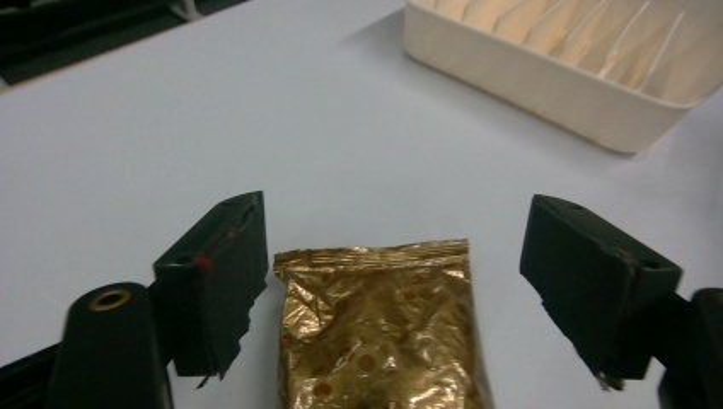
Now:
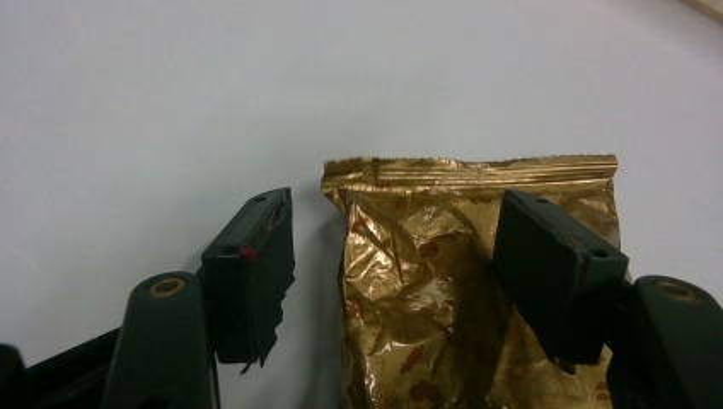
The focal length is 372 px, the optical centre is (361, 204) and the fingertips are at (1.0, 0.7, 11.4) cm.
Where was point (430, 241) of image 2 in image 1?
[343, 300]
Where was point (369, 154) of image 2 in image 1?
[304, 247]
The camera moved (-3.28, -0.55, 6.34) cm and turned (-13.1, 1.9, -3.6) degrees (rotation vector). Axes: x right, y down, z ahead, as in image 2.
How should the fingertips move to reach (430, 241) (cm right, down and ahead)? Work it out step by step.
Same point in image 1: (343, 300)
Lens distortion: small
Corrected for the turn = (343, 300) rotated by (13.1, -1.9, 3.6) degrees = (328, 211)
Disparity in x = 328 - 430 = -102 px
Pixels from centre = 328 - 361 = -33 px
Depth = (focal length * move right - pixels from centre * move ahead) / disparity = (372 * (-3.28) - (-33) * 6.34) / (-102) = (-1220.16 - (-209.22)) / (-102) = -1010.94 / (-102) = 9.9 cm
Right of the camera = (x - centre x) * depth / focal length = (430 - 361) * 9.9 / 372 = 1.8 cm
Down from the camera = (y - centre y) * depth / focal length = (241 - 204) * 9.9 / 372 = 1.0 cm
From the fingertips = (right, down, depth) - fingertips = (1.8, 1.0, 9.9) - (1.0, 0.7, 11.4) = (0.8, 0.3, -1.5) cm
Is that point where the fingertips would close? yes
